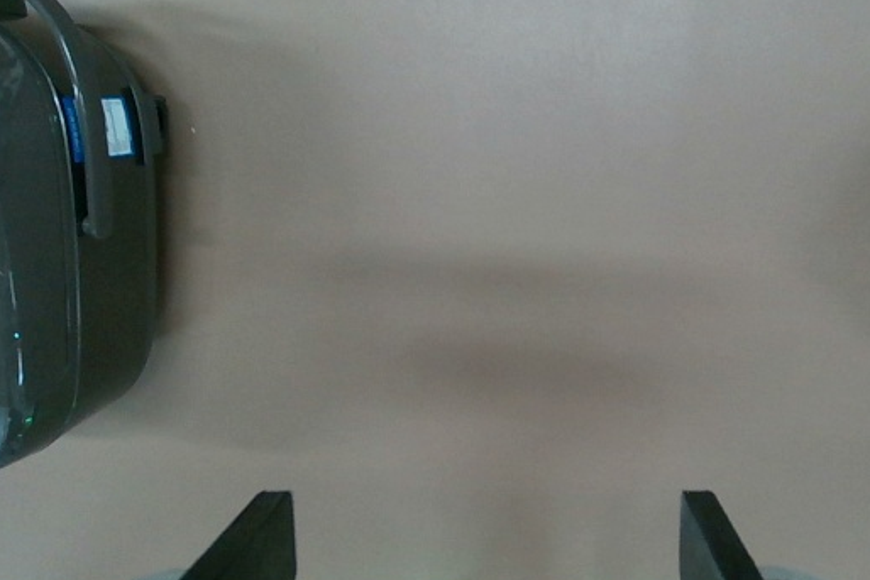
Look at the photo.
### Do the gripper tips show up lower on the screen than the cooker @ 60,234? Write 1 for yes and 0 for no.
1

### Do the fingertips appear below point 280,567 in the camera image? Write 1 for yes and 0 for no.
0

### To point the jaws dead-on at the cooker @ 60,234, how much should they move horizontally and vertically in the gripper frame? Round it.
32 cm to the left; 5 cm up

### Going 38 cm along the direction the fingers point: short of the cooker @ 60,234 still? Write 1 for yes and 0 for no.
0

